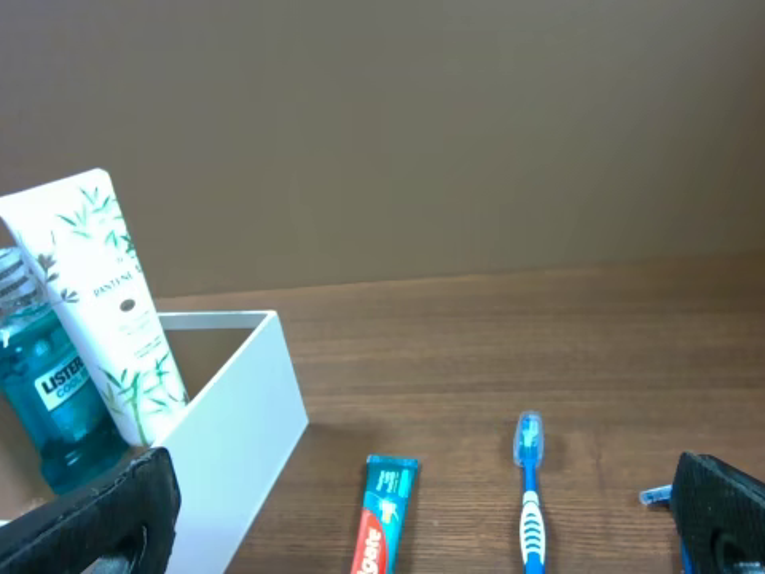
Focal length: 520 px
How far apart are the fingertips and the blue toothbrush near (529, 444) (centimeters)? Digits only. 25.3
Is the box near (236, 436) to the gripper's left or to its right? left
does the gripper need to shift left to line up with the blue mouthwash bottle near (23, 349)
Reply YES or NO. YES
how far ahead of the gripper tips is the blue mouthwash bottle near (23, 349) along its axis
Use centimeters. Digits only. 19.6
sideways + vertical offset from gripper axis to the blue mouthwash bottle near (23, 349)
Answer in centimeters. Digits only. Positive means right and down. [-25.6, 9.6]
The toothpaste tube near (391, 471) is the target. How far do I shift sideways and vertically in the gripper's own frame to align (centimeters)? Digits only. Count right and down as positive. [-3.2, 17.8]
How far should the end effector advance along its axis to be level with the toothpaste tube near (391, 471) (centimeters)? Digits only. 18.3
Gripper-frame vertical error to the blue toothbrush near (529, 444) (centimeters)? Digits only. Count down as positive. 15.9
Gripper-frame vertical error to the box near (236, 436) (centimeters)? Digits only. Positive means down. 13.9
